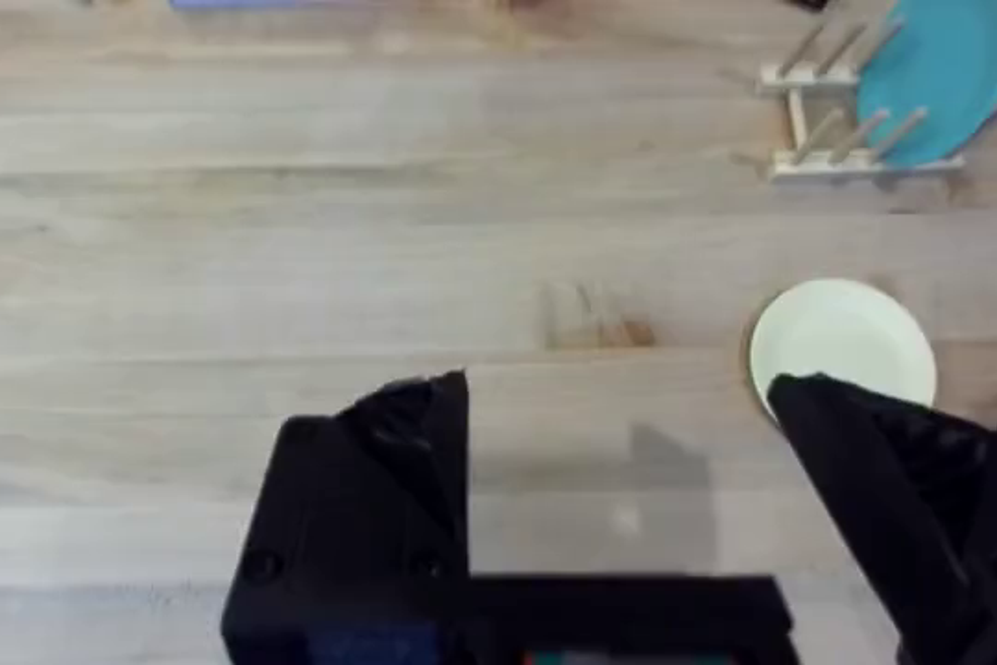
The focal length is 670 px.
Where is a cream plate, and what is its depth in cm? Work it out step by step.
Location: (842, 342)
Edges: (747, 355), (925, 336)
Apparent span = √((925 − 747)² + (355 − 336)²) = 179 px
Actual span ≈ 11.4 cm
Depth = focal length × actual span / apparent span = 670 × 11.4 / 179 = 42.7 cm
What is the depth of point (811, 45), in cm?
49.1
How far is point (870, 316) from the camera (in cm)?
43.6
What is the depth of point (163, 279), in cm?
45.0
